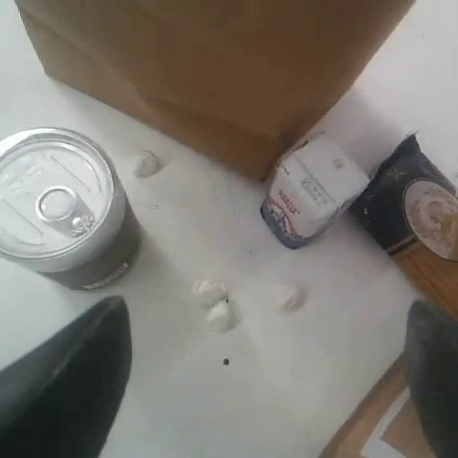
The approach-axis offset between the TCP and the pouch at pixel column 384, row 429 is 12.4 centimetres.
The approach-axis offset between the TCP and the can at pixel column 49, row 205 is 12.8 centimetres.
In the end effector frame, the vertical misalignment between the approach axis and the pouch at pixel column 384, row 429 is 15.9 centimetres down.
